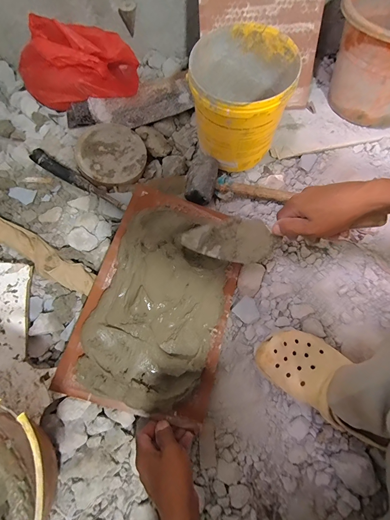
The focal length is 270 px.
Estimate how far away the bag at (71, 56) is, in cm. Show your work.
Endpoints: (19, 62), (138, 62)
Real size ~ 27.2 cm
Size in pixels = 138 - 19 = 119 px
Depth = focal length * real size / size in pixels = 270 * 27.2 / 119 = 61.7 cm
